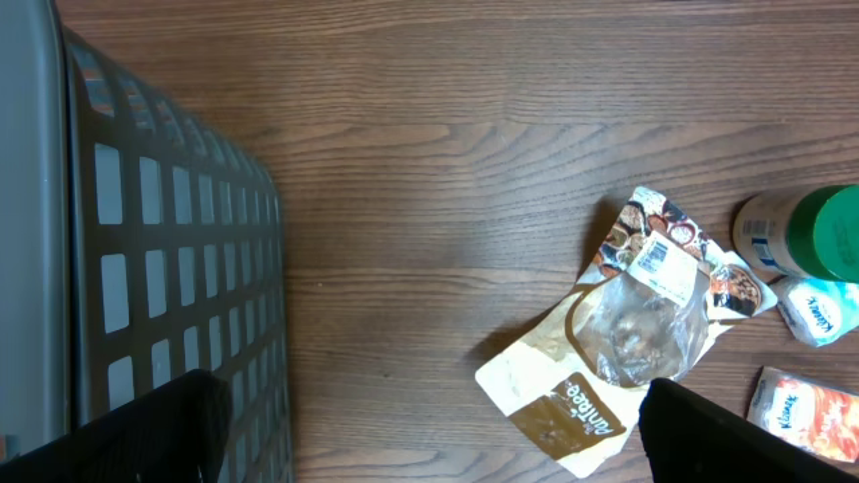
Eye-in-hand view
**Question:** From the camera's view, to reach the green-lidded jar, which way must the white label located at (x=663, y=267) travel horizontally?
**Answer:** right

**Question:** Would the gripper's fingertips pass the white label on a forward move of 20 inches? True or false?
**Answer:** true

